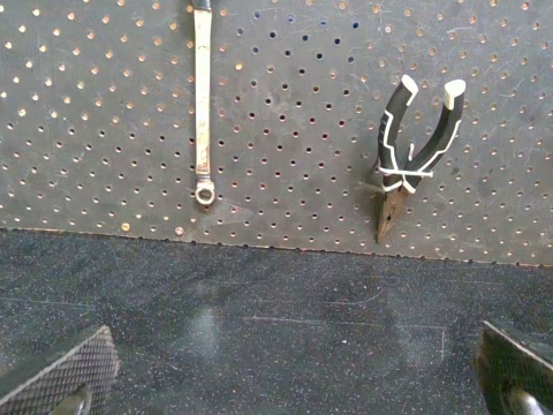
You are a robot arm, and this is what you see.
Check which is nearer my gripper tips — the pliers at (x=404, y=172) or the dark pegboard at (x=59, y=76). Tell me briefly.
The pliers are closer.

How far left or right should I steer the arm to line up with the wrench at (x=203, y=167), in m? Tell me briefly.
Roughly 0.089 meters left.

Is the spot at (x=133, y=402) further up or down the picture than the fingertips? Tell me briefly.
The spot at (x=133, y=402) is further down in the picture.

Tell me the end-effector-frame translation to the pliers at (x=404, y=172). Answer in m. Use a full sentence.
It's 0.083 meters right, 0.035 meters down and 0.220 meters forward in the gripper's frame.

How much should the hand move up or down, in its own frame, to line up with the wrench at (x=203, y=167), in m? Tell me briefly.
Go 0.042 meters down.

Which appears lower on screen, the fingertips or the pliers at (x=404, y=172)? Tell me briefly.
The fingertips are lower in the picture.

